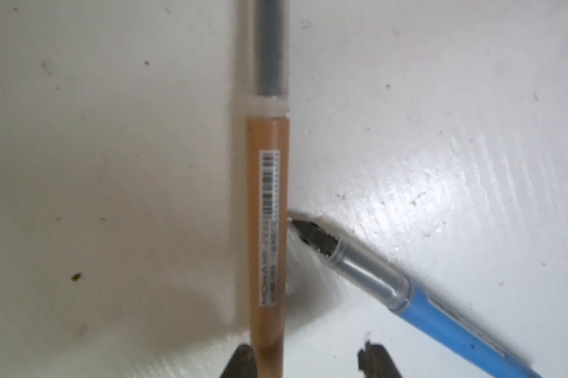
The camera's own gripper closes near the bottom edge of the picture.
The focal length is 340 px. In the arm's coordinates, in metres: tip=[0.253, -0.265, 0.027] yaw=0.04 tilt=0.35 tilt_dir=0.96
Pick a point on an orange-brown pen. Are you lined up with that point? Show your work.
Orange-brown pen: pixel (268, 211)
Going straight down, the gripper lands at: (296, 322)
Offset right in the picture ≈ -0.009 m
Offset up in the picture ≈ 0.039 m
Picture right, in the arm's axes = (cos(yaw), sin(yaw)) = (cos(0.04), sin(0.04)) = (0.999, 0.040)
Picture up, in the arm's axes = (-sin(yaw), cos(yaw)) = (-0.040, 0.999)
Move = offset right × picture right + offset up × picture up = -0.009 × (0.999, 0.040) + 0.039 × (-0.040, 0.999) = (-0.011, 0.039) m
Target = tip + move = (0.253, -0.265) + (-0.011, 0.039) = (0.242, -0.226) m
Length of the move = √((-0.011)² + 0.039²) = 0.041 m
Lined up (within 0.02 m)? 0.041 ≥ 0.02, so no
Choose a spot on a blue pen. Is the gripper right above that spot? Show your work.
Blue pen: pixel (433, 310)
Going straight down, the gripper lands at: (296, 322)
Offset right in the picture ≈ 0.043 m
Offset up in the picture ≈ 0.005 m
Picture right, in the arm's axes = (cos(yaw), sin(yaw)) = (cos(0.04), sin(0.04)) = (0.999, 0.040)
Picture up, in the arm's axes = (-sin(yaw), cos(yaw)) = (-0.040, 0.999)
Move = offset right × picture right + offset up × picture up = 0.043 × (0.999, 0.040) + 0.005 × (-0.040, 0.999) = (0.043, 0.007) m
Target = tip + move = (0.253, -0.265) + (0.043, 0.007) = (0.296, -0.258) m
Length of the move = √(0.043² + 0.007²) = 0.044 m
Lined up (within 0.02 m)? 0.044 ≥ 0.02, so no
